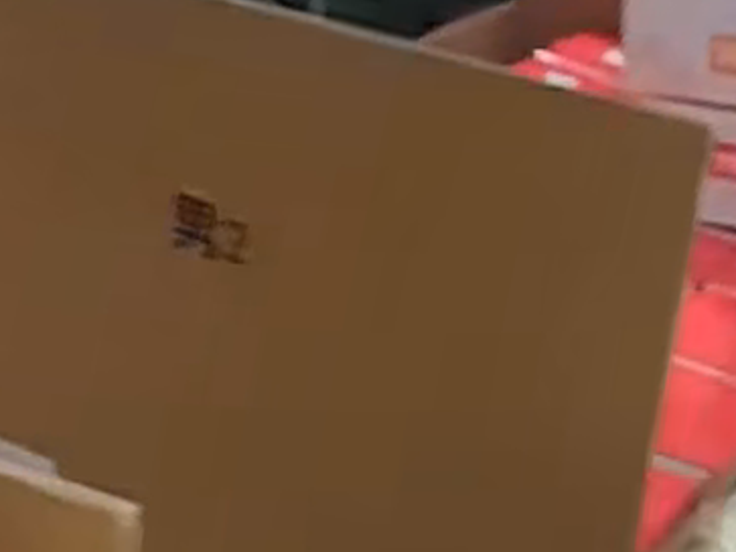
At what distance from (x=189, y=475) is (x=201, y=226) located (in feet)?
0.879

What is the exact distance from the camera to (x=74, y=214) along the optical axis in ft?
3.944

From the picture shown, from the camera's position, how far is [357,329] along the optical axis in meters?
1.090

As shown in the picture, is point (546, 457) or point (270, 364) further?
point (270, 364)

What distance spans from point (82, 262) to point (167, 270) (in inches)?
2.93

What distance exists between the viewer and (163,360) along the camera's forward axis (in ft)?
3.793

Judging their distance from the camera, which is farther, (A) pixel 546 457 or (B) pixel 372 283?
(B) pixel 372 283

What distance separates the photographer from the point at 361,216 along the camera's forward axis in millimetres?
1102

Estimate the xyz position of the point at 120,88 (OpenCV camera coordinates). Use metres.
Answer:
(-0.183, -0.138, 1.198)

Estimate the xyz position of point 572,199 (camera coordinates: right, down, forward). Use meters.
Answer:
(0.125, -0.046, 0.973)

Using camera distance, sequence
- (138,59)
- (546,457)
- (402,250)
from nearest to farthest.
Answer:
1. (546,457)
2. (402,250)
3. (138,59)

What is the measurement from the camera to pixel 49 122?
121.7cm

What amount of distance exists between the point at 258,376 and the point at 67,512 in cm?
71.0

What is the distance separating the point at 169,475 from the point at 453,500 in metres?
0.236

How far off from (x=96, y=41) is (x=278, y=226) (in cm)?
20.8

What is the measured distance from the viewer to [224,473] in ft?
3.691

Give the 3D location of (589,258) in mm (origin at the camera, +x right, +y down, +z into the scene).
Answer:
(134, -10, 959)

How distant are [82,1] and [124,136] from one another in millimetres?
108

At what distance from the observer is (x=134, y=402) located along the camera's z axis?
116.3 cm

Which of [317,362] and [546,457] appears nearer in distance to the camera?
[546,457]

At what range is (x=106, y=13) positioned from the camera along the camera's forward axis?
3.950 feet

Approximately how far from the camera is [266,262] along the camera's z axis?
113.0cm

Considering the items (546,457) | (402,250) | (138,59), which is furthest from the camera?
(138,59)
